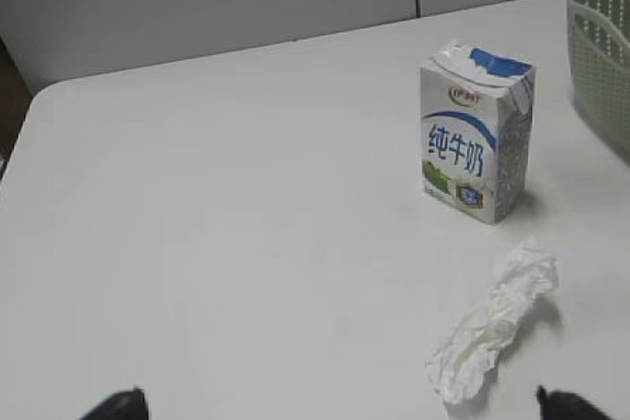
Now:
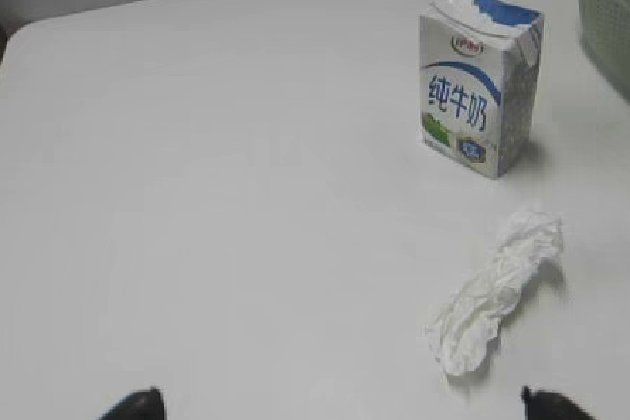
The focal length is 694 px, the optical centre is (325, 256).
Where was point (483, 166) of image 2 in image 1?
[481, 212]
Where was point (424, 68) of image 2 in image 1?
[424, 118]
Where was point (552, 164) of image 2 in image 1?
[548, 212]
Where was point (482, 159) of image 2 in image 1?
[479, 204]
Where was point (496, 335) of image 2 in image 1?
[493, 367]
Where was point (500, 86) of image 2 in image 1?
[495, 133]
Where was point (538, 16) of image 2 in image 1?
[530, 68]
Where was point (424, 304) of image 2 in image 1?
[423, 339]
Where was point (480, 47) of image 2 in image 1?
[476, 96]
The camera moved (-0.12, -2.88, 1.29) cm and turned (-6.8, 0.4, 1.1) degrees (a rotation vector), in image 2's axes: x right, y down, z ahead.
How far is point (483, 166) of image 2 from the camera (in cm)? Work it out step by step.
Same point in image 1: (481, 212)
Lens distortion: small
With the camera's turn undone = (481, 212) rotated by (6.8, -0.4, -1.1) degrees = (477, 125)
Disparity in y = 125 - 166 = -41 px
Pixels from centre = 125 - 256 = -131 px
Depth = (focal length * move down - pixels from centre * move ahead) / disparity = (694 * (-2.88) - (-131) * 1.29) / (-41) = (-1998.72 - (-168.99)) / (-41) = -1829.73 / (-41) = 44.6 cm
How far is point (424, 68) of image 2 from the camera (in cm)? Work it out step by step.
Same point in image 1: (424, 118)
Lens distortion: small
With the camera's turn undone = (424, 118) rotated by (6.8, -0.4, -1.1) degrees = (419, 28)
Disparity in y = 28 - 68 = -40 px
Pixels from centre = 28 - 256 = -228 px
Depth = (focal length * move down - pixels from centre * move ahead) / disparity = (694 * (-2.88) - (-228) * 1.29) / (-40) = (-1998.72 - (-294.12)) / (-40) = -1704.6 / (-40) = 42.6 cm
